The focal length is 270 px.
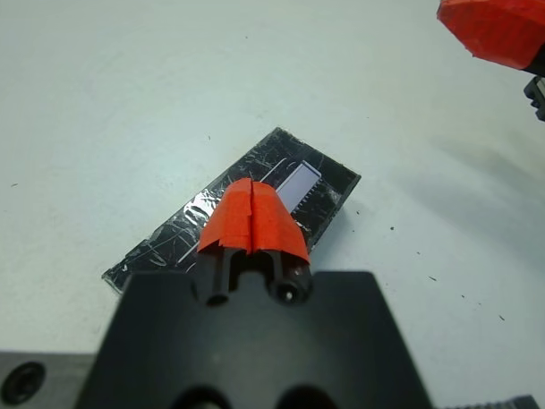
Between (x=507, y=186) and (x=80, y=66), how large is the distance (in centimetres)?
29.0

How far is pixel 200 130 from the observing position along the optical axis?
154mm

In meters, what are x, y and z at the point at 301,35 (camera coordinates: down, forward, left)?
(-0.146, 0.240, -0.024)

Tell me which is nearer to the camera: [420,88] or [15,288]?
[15,288]

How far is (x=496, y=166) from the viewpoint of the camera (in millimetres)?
203

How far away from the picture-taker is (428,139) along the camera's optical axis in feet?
0.651

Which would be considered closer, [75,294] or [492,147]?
[75,294]

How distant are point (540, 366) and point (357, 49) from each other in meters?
0.250

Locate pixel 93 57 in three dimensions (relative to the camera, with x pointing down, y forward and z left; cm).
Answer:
(-9.5, 16.7, 11.5)

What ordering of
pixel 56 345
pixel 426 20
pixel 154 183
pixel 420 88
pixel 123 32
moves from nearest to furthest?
pixel 56 345 < pixel 154 183 < pixel 123 32 < pixel 420 88 < pixel 426 20

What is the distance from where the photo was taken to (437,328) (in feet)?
0.405

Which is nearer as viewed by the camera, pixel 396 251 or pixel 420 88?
pixel 396 251

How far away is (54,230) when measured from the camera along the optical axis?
105mm

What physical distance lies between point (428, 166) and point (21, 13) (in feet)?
0.998

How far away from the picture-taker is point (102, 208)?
115mm

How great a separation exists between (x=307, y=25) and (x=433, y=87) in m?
0.123

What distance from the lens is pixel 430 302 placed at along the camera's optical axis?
130mm

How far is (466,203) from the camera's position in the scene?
6.85 inches

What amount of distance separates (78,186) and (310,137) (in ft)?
0.423

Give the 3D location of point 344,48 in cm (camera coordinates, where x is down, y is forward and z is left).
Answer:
(-13.6, 24.4, -6.3)

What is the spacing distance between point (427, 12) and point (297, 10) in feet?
0.642

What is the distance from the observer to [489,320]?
0.132 m

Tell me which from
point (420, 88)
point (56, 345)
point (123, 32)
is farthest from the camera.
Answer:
point (420, 88)
